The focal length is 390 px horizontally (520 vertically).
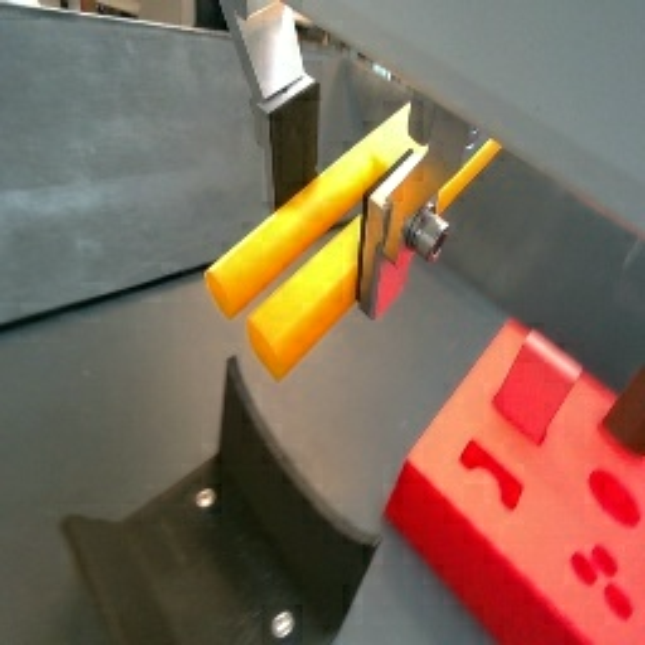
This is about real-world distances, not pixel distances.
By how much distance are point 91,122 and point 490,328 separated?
481 mm

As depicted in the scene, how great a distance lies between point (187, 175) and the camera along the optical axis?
0.426 meters

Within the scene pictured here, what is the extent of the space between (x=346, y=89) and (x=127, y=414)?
518mm

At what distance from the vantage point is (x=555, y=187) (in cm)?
48.9

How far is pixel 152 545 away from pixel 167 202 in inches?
10.47

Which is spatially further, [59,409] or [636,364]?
[636,364]

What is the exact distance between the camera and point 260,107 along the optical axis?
0.410ft

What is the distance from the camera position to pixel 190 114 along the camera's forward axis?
1.440 feet

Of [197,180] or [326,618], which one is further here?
[197,180]

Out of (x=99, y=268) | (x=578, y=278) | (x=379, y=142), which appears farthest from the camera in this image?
(x=578, y=278)

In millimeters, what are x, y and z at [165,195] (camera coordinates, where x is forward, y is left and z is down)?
(405, 155, -98)

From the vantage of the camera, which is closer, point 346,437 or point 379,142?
point 379,142

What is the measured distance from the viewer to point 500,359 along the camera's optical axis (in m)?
0.373

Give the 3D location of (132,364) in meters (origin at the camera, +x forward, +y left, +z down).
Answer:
(0.324, 0.151, 0.026)

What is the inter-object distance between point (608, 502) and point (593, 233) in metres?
0.269

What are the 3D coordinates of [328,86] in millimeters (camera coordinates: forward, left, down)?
(604, -21, -272)

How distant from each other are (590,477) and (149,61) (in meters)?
0.506

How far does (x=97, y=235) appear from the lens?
0.358 metres

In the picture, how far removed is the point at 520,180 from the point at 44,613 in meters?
0.573

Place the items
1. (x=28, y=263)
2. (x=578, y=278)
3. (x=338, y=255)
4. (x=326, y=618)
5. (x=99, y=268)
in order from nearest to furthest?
1. (x=338, y=255)
2. (x=326, y=618)
3. (x=28, y=263)
4. (x=99, y=268)
5. (x=578, y=278)

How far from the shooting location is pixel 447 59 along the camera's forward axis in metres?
0.065

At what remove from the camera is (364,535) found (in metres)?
0.199

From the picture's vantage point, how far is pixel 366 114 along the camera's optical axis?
641 millimetres
